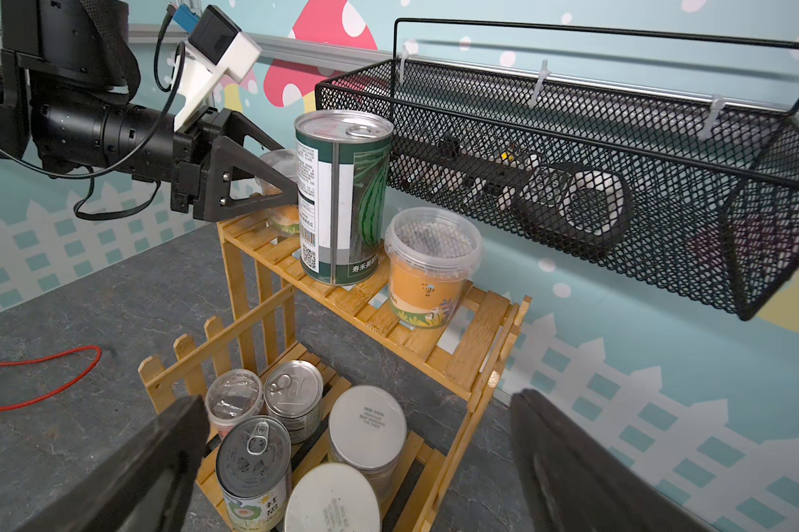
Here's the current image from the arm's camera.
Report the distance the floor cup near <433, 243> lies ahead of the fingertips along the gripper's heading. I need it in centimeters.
14.4 centimeters
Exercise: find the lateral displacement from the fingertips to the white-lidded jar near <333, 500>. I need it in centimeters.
left: 2.3 centimeters
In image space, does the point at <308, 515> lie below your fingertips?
yes
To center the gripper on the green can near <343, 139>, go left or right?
left
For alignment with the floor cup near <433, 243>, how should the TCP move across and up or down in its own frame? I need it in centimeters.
right: 5.3 centimeters and down: 2.1 centimeters
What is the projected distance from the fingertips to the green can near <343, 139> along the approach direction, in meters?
0.161 meters
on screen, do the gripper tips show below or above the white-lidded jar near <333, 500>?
above
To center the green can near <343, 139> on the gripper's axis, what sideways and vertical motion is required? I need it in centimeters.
left: 1.2 centimeters and up: 4.4 centimeters
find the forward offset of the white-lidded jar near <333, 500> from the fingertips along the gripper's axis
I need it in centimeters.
10.0 centimeters
